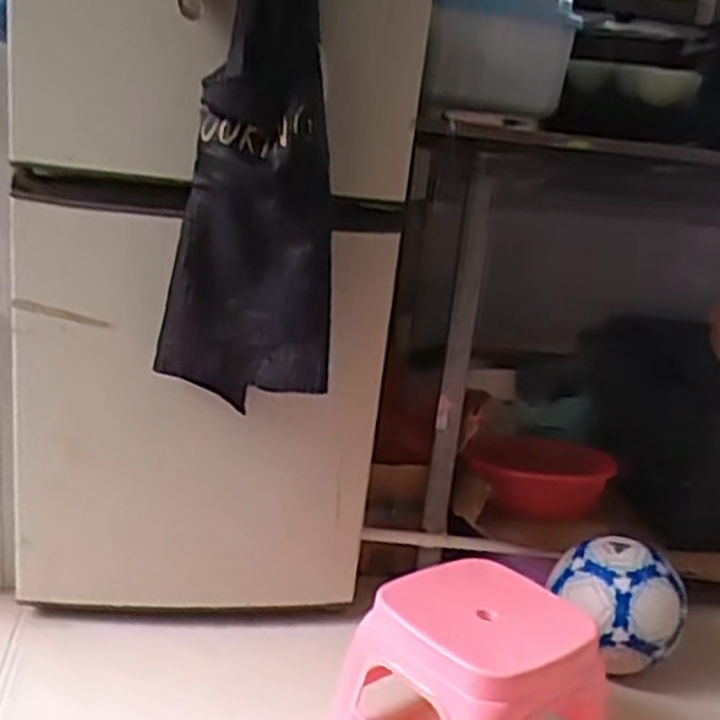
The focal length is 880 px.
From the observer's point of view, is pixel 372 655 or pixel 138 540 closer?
pixel 372 655

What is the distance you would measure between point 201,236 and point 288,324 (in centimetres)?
14.0

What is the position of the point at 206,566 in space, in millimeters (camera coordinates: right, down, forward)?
(-223, 299, 1260)

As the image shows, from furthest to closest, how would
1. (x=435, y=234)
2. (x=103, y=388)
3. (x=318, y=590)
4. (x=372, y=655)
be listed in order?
(x=435, y=234) → (x=318, y=590) → (x=103, y=388) → (x=372, y=655)

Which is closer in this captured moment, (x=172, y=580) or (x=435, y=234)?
(x=172, y=580)

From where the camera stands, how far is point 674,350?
1585 millimetres

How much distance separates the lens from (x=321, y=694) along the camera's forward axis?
46.15 inches

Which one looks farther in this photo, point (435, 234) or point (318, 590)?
point (435, 234)

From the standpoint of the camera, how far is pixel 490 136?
1.192 meters

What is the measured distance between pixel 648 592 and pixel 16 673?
857 mm

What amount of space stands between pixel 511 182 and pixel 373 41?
1.001 feet

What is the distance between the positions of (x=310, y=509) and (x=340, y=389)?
0.187 meters

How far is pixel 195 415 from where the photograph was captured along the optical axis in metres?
1.193

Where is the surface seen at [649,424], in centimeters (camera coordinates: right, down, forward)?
(51.9, 11.6, 157.5)

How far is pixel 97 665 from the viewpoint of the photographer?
44.05 inches

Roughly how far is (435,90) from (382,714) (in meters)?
0.858

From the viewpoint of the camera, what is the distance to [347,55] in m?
1.400

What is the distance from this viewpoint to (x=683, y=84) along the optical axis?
139.2 cm

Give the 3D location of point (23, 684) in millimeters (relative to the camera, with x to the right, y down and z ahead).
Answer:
(-413, 399, 1057)

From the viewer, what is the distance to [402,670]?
97.6 cm

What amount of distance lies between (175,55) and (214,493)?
576 mm

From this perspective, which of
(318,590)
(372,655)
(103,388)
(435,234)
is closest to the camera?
(372,655)

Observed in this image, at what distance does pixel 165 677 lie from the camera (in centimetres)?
113.1
